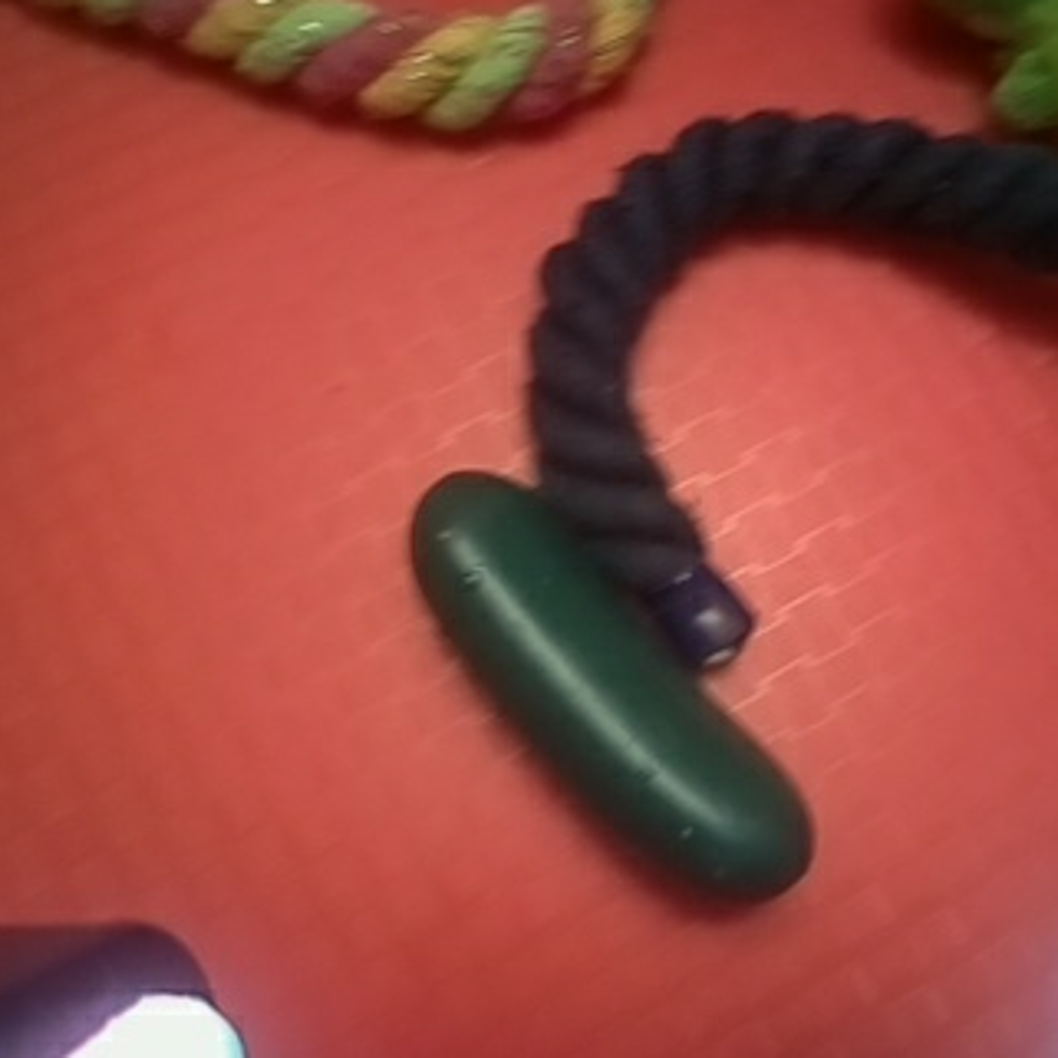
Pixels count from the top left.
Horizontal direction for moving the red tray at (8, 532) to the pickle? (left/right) Right.
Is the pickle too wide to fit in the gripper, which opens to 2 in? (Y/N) N.
